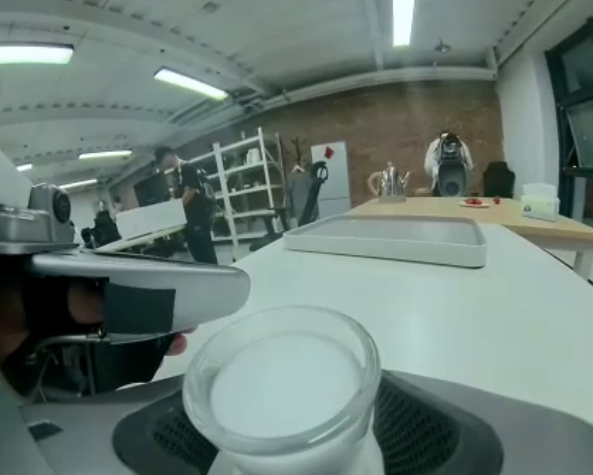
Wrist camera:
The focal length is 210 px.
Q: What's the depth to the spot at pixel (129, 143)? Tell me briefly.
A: 14.4 ft or so.
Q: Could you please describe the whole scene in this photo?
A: A gripper holds a glass container with white contents near a long white table with a shallow tray on it. Beyond it is a wooden table with a metal kettle, a plate of red items and a tissue box. In the background, a person in dark clothes stands near white shelves, and a brick wall runs across the back of the room.
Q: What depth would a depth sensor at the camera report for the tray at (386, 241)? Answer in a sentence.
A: It's 1.1 ft away.
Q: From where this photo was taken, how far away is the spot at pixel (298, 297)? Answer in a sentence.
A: The camera is 0.8 ft from the spot at pixel (298, 297).
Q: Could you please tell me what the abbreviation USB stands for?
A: Universal Serial Bus
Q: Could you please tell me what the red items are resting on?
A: A white plate
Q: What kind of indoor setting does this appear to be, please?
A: A workshop or lab-like room
